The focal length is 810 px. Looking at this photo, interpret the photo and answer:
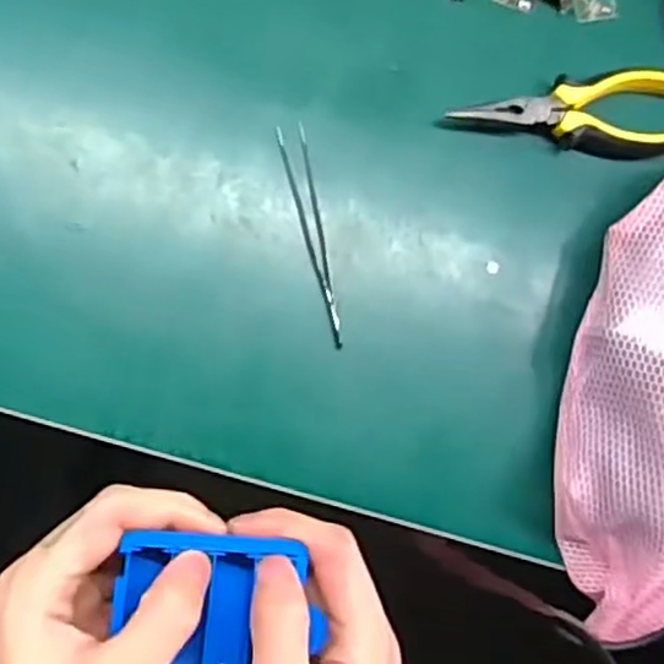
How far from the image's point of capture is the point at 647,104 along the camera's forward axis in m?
0.521

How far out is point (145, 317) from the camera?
461mm

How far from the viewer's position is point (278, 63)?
0.480m

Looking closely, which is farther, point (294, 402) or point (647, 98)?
point (647, 98)

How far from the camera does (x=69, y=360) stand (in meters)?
0.456

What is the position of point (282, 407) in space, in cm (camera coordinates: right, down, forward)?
(-2.9, 4.2, 46.4)

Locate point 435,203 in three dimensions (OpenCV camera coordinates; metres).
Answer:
(0.063, -0.079, 0.494)

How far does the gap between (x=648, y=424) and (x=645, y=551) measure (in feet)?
0.228

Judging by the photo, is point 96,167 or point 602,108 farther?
point 602,108

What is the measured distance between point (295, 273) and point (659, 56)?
0.886 feet

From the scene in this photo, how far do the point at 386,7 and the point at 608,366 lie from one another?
0.253m

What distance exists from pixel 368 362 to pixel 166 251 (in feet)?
0.437

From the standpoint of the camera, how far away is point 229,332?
0.465 m

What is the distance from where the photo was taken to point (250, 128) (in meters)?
0.476

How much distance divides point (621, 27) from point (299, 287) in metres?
0.267

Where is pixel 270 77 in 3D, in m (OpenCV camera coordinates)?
(-0.038, -0.154, 0.479)

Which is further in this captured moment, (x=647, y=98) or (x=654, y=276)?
(x=647, y=98)

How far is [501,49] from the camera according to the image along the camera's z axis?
1.676ft

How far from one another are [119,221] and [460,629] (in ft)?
3.047

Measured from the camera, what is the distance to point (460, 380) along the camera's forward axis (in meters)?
0.482

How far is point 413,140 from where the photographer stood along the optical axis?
497 millimetres
